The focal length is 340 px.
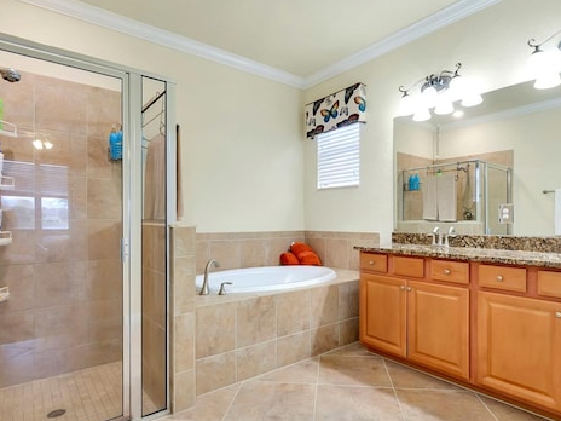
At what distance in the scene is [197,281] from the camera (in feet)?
9.39

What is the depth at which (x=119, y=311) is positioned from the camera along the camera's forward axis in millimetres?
1935

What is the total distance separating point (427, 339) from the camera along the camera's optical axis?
217 cm

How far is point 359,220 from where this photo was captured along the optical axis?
3.32m

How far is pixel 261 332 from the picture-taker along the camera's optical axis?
233cm

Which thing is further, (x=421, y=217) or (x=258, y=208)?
(x=258, y=208)

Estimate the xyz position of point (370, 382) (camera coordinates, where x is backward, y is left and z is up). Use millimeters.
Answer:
(-2148, -592, -1130)

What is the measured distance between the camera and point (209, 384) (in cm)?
209

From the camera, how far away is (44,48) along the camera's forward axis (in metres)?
1.66

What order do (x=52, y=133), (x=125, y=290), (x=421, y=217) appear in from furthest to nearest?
1. (x=421, y=217)
2. (x=52, y=133)
3. (x=125, y=290)

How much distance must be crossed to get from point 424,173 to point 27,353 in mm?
3227

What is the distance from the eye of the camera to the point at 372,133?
10.7ft

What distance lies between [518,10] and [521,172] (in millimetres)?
1086

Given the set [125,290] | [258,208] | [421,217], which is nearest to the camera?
[125,290]

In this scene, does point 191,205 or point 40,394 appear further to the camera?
point 191,205

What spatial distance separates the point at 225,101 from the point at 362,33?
1387mm

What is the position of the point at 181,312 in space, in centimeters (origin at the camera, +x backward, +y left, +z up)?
(-192, 56, -58)

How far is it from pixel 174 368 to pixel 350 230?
211 centimetres

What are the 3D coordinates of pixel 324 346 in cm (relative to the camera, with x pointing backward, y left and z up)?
(-264, -35, -109)

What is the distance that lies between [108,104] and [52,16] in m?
0.97

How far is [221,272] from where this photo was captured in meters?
3.19

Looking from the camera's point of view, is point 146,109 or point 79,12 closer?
point 146,109

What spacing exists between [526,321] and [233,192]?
8.42ft
